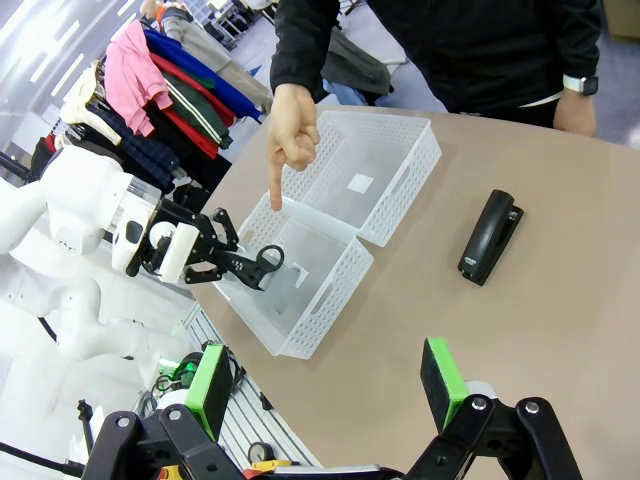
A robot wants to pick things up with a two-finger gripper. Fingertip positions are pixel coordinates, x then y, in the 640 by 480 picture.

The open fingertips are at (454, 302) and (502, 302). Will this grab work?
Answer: No

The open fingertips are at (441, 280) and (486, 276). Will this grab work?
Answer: No

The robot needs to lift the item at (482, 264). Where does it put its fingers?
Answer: [[469, 222], [512, 255]]

